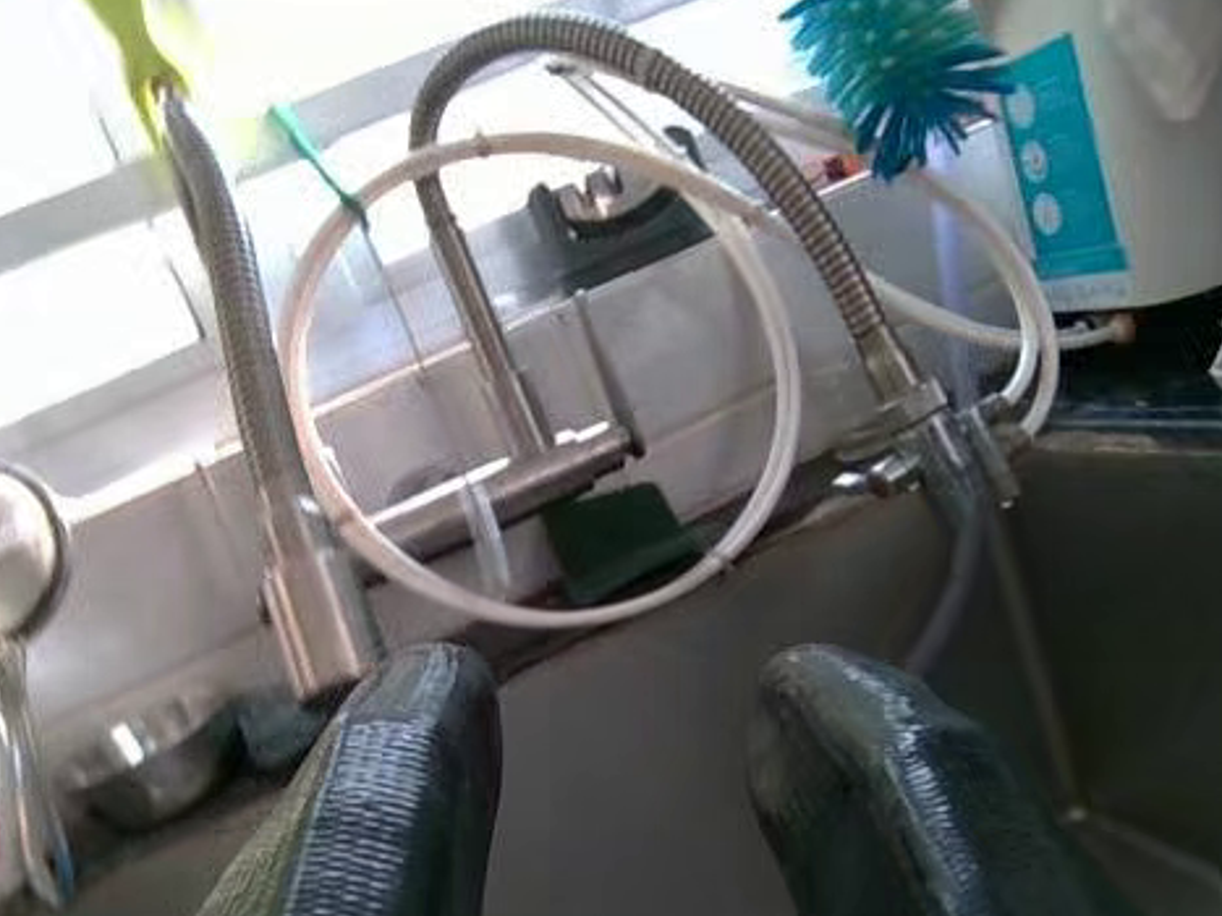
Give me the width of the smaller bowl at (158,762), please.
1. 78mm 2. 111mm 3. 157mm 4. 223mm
1

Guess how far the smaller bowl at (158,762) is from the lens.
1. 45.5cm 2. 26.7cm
1

